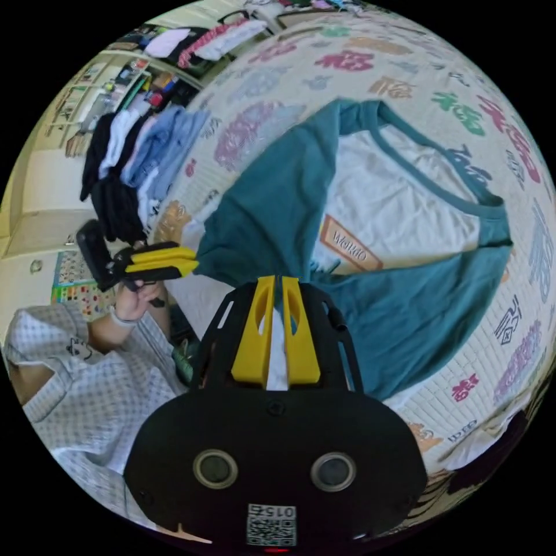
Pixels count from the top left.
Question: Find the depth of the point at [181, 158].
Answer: Roughly 0.281 meters from the viewpoint.

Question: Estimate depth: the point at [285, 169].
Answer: 0.168 meters, roughly.

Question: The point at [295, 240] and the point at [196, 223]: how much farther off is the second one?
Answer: The gap is 0.098 meters.

